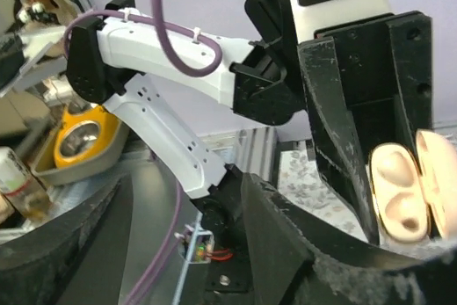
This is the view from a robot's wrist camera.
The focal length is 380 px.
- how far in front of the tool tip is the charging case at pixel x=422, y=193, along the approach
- 0.014 m.
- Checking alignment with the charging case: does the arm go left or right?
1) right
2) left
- 1
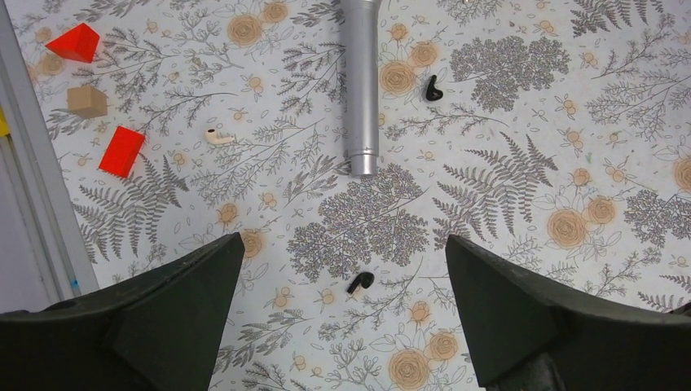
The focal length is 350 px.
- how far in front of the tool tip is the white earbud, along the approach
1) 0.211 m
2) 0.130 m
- 1
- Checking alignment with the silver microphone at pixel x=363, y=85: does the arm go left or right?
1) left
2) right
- 2
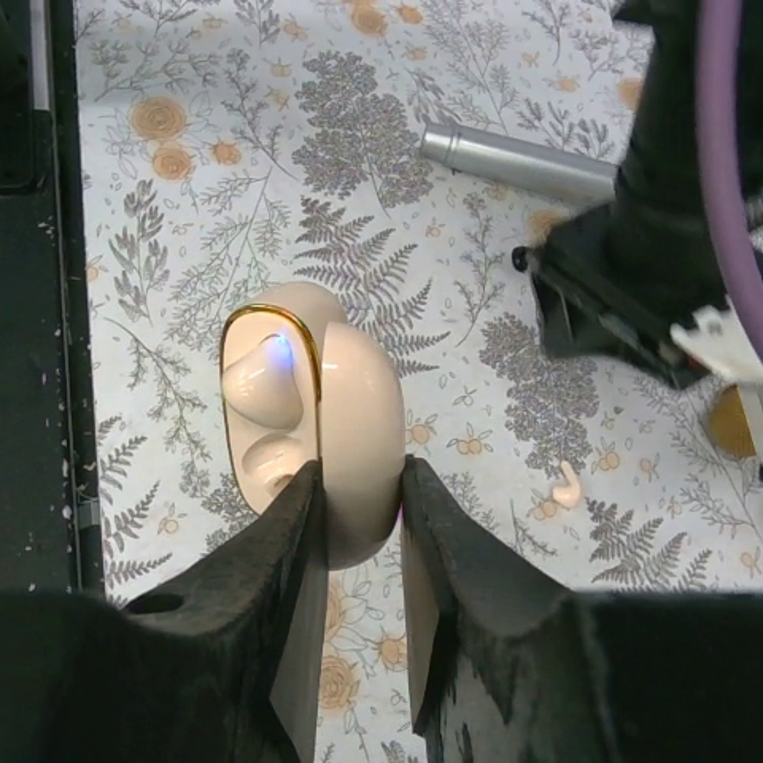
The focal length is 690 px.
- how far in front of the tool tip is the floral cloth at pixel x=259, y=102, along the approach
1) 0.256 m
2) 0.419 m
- 2
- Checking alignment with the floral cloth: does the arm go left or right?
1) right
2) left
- 2
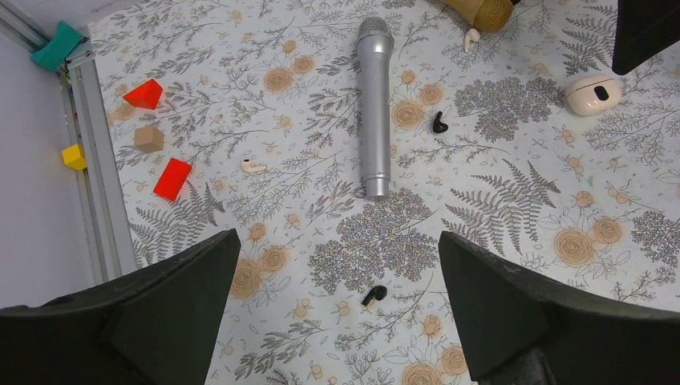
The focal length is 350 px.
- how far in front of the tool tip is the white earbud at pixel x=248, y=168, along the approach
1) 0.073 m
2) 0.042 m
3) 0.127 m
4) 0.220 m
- 4
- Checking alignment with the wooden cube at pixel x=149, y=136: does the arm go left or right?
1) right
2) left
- 2
